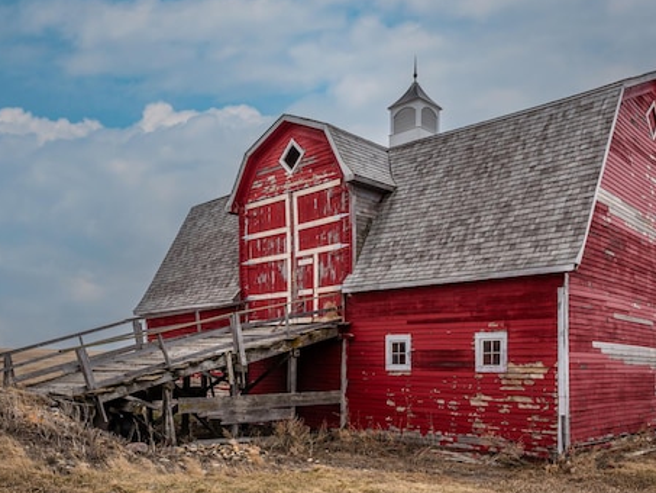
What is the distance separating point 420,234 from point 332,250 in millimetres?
2744

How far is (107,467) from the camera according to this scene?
468 inches

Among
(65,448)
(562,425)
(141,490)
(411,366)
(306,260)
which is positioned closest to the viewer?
(141,490)

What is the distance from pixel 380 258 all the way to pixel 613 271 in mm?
5557

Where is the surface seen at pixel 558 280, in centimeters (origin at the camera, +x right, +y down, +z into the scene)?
(472, 70, 1526)

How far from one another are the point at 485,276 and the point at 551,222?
1813mm

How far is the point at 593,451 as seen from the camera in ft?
51.1

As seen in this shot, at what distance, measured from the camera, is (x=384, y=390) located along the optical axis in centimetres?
1814

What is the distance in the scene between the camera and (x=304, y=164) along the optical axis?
21223 millimetres

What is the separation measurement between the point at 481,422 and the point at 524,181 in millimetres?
5683

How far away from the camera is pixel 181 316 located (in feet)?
85.4

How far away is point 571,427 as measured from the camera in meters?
15.1

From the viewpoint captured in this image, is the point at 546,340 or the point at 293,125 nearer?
the point at 546,340

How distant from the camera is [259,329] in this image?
21.0m

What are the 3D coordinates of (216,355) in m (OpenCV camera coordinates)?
(-2.47, 2.42, 16.53)

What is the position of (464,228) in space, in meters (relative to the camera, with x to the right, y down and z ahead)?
(3.25, -0.43, 17.78)

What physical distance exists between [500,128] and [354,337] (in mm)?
6725

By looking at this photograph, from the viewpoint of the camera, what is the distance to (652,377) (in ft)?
60.3

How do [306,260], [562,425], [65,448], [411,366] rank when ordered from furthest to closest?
1. [306,260]
2. [411,366]
3. [562,425]
4. [65,448]

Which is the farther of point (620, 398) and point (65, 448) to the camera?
point (620, 398)

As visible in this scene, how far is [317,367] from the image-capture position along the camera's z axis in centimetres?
1988

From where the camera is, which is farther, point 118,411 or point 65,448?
point 118,411

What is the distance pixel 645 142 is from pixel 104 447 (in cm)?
1482
